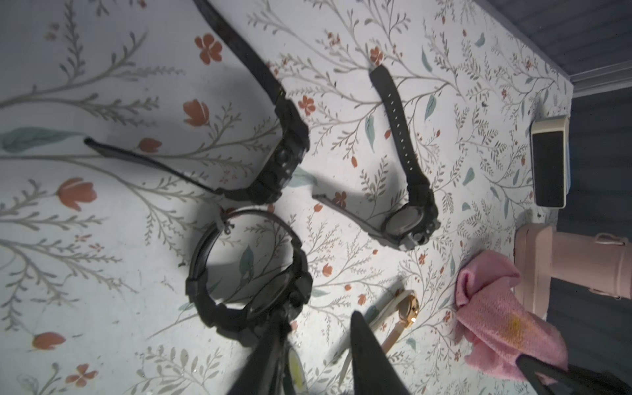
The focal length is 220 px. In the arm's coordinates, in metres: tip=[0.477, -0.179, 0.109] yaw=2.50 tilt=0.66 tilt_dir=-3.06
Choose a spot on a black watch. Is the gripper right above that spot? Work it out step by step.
Black watch: at (229, 318)
Where the gripper would land: (258, 263)
Error right in the image ≈ -0.026 m
Error up in the image ≈ -0.021 m
Image right, in the arm's axes = (cos(yaw), sin(yaw)) = (cos(2.50), sin(2.50)) = (-0.801, 0.598)
Image up, in the arm's axes = (-sin(yaw), cos(yaw)) = (-0.598, -0.801)
Move = error right × image right + error up × image up = -0.026 × (-0.801, 0.598) + (-0.021) × (-0.598, -0.801) = (0.033, 0.001) m
New position = tip + move = (0.477, -0.179) + (0.033, 0.001) = (0.510, -0.178) m
Distance to move = √(0.033² + 0.001²) = 0.033 m
Lined up (within 0.02 m)? 0.033 ≥ 0.02, so no
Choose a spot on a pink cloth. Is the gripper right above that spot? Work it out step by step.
Pink cloth: at (505, 332)
Where the gripper would land: (258, 263)
Error right in the image ≈ 0.270 m
Error up in the image ≈ -0.106 m
Image right, in the arm's axes = (cos(yaw), sin(yaw)) = (cos(2.50), sin(2.50)) = (-0.801, 0.598)
Image up, in the arm's axes = (-sin(yaw), cos(yaw)) = (-0.598, -0.801)
Move = error right × image right + error up × image up = 0.270 × (-0.801, 0.598) + (-0.106) × (-0.598, -0.801) = (-0.153, 0.246) m
New position = tip + move = (0.477, -0.179) + (-0.153, 0.246) = (0.324, 0.067) m
Distance to move = √((-0.153)² + 0.246²) = 0.290 m
Lined up (within 0.02 m)? 0.290 ≥ 0.02, so no
